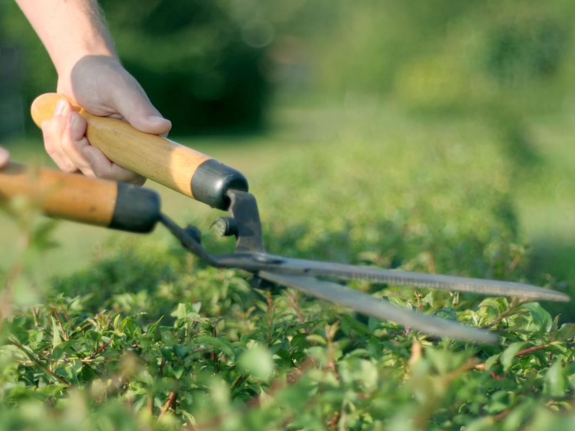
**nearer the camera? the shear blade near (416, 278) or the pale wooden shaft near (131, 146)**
the shear blade

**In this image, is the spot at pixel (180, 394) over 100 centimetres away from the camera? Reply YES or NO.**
NO

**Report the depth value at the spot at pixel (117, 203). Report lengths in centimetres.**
about 73.1 centimetres

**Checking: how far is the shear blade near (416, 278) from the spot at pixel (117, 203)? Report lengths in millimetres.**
about 203 millimetres

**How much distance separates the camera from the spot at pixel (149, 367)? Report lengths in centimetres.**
about 80.5 centimetres

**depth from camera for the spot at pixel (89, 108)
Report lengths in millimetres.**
about 1037 millimetres

